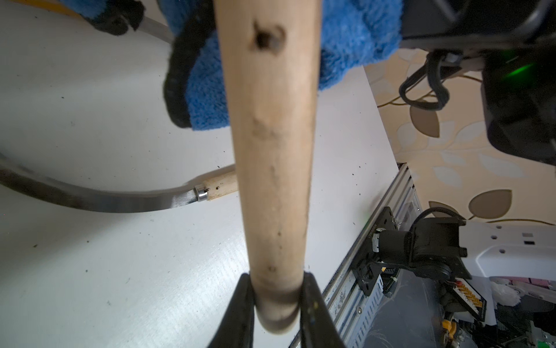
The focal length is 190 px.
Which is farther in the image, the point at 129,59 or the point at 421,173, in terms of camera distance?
the point at 421,173

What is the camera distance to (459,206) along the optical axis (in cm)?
56.0

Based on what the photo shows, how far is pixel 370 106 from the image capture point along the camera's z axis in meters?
0.506

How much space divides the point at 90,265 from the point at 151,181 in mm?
74

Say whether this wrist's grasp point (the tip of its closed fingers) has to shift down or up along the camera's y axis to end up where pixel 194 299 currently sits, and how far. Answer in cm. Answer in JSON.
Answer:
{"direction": "down", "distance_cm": 6.9}

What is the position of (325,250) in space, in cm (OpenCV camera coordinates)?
(8.0, 12.2, 32.4)

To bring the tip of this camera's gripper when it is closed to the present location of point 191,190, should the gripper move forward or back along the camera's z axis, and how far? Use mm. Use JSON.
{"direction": "forward", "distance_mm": 113}

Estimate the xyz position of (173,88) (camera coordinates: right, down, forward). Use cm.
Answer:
(-3.8, -2.9, 7.1)

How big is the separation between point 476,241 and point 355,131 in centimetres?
26.7

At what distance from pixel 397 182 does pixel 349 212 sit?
252 mm

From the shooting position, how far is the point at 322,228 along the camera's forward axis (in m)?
0.326

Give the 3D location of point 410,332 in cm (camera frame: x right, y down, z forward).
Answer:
(31.0, 34.9, 45.3)

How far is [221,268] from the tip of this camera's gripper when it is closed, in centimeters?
14.5

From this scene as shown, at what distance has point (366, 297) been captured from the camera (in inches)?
14.45

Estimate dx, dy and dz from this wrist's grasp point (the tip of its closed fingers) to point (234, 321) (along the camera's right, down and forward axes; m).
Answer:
(-0.015, -0.003, -0.029)

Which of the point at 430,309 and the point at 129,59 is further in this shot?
the point at 430,309

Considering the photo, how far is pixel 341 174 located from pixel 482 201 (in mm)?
451

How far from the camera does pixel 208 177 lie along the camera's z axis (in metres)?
0.222

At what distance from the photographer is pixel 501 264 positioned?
0.271m

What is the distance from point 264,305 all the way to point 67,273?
0.168m

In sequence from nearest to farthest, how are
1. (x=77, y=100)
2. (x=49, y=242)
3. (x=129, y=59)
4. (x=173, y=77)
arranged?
(x=173, y=77) < (x=49, y=242) < (x=77, y=100) < (x=129, y=59)

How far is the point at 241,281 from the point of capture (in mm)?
85

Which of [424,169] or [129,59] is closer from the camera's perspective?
[129,59]

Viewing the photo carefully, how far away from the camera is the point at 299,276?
0.079 meters

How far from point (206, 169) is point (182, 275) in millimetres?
104

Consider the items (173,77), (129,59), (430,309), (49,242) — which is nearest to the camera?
(173,77)

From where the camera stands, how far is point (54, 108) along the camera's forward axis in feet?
0.507
